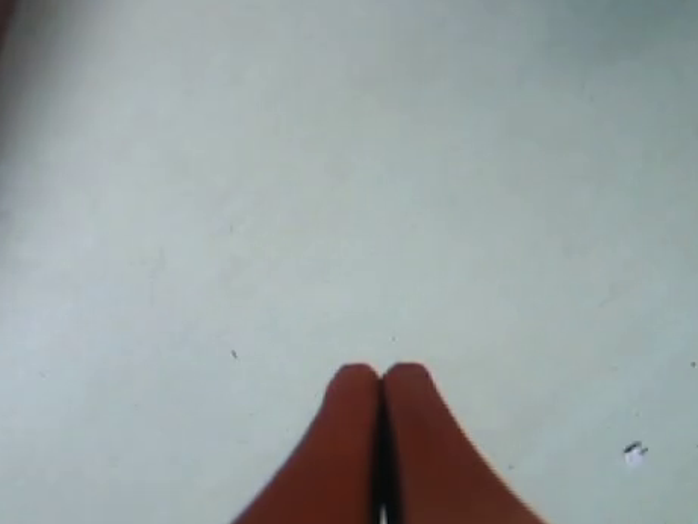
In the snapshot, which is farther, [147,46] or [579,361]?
[579,361]

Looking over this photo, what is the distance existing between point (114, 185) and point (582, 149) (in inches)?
5.70

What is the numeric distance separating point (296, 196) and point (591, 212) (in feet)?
0.321

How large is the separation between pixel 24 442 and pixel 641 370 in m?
0.204

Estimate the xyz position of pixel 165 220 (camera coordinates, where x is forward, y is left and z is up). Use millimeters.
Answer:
(221, 54, 12)

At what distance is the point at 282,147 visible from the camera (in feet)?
0.722

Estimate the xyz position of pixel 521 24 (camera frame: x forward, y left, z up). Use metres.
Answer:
(0.223, -0.052, 0.072)

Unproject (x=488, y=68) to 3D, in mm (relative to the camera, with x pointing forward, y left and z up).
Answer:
(224, -43, 59)

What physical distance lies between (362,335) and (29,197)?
10.7 centimetres

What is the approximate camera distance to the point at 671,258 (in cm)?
25.5

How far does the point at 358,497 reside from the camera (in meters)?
0.080

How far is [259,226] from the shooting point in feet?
0.741

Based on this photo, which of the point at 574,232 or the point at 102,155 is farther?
the point at 574,232

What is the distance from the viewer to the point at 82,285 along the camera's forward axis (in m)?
0.223

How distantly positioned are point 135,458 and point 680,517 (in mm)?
202

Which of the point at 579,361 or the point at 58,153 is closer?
the point at 58,153

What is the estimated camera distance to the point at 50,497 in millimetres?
239

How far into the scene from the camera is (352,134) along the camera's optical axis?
223 mm

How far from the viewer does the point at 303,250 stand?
0.756 feet

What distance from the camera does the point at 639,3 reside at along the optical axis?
227 millimetres

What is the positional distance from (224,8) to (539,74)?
0.097 meters
